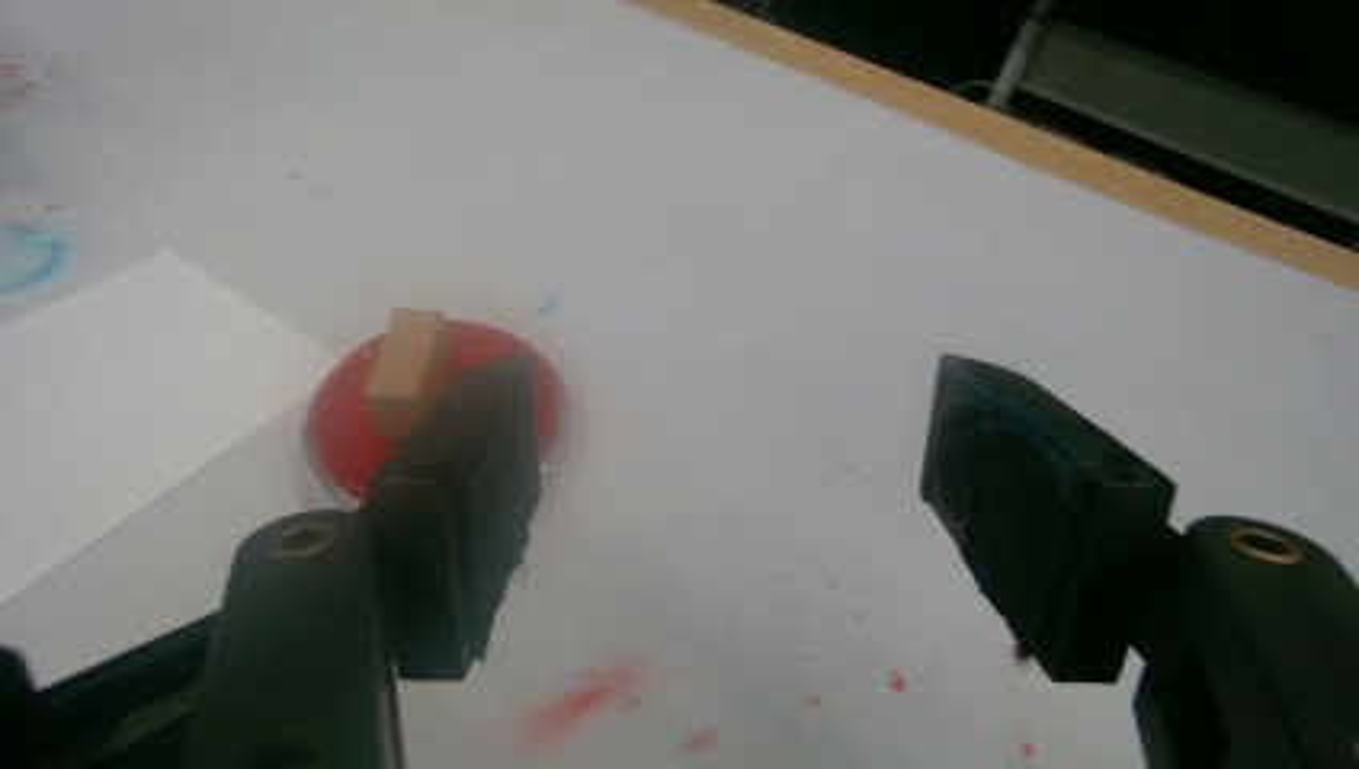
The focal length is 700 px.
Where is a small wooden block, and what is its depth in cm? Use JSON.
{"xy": [402, 382], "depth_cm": 19.6}
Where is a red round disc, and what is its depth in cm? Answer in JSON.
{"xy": [350, 446], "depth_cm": 20.8}
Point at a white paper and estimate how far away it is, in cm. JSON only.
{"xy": [152, 366], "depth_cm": 23.6}
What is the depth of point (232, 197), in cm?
29.9
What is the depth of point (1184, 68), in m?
1.372
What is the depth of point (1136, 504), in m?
0.068
